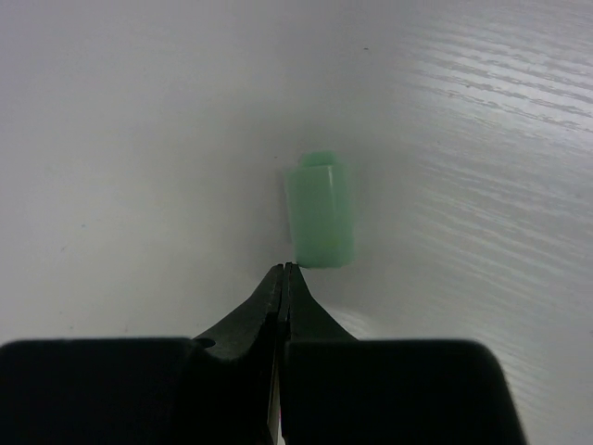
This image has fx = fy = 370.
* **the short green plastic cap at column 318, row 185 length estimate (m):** 0.05
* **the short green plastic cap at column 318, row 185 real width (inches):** 1
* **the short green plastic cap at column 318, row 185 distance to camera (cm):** 14
